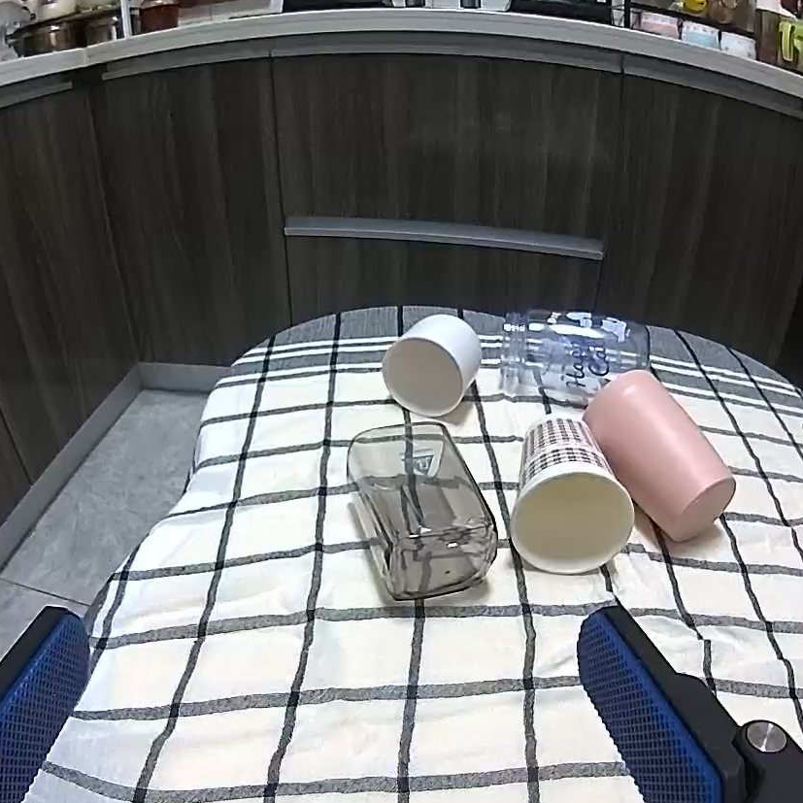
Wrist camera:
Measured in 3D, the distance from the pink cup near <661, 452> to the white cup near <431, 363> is 0.184 m.
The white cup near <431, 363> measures 0.065 m across.
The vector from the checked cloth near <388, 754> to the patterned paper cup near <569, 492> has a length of 0.171 m.
